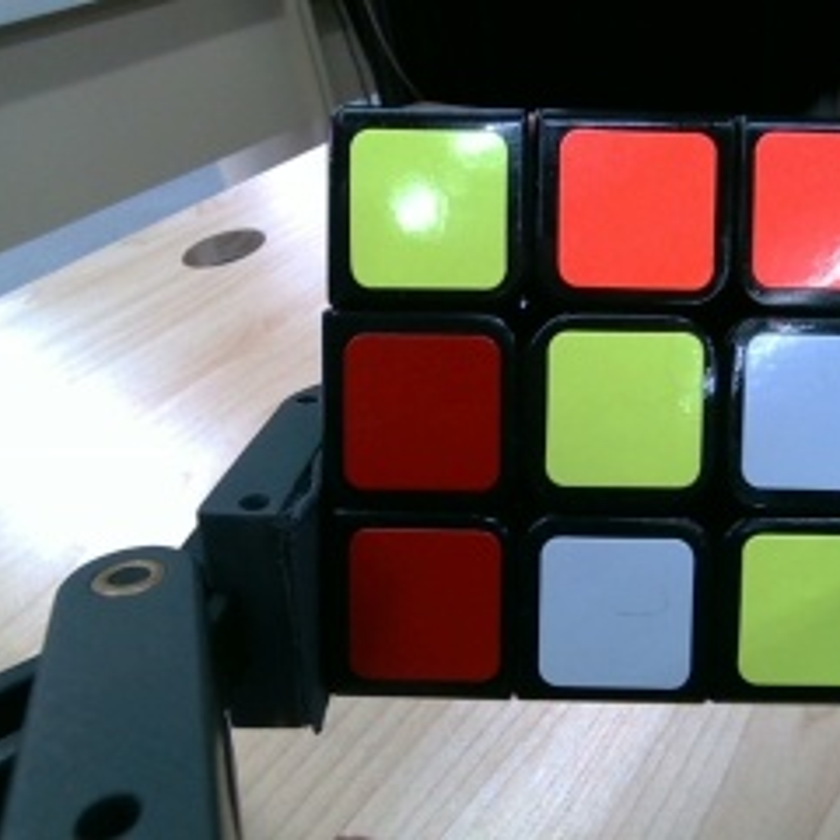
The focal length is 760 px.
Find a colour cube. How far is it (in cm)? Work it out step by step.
Location: (628, 281)
Edges: (608, 699), (629, 118)
Span in the image = √((629 − 608)² + (699 − 118)²) = 581 px
Actual span ≈ 6.0 cm
Depth = focal length × actual span / span in the image = 760 × 6.0 / 581 = 7.8 cm
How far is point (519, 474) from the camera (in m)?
0.080
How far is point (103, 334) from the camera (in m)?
0.381
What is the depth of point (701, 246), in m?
0.078
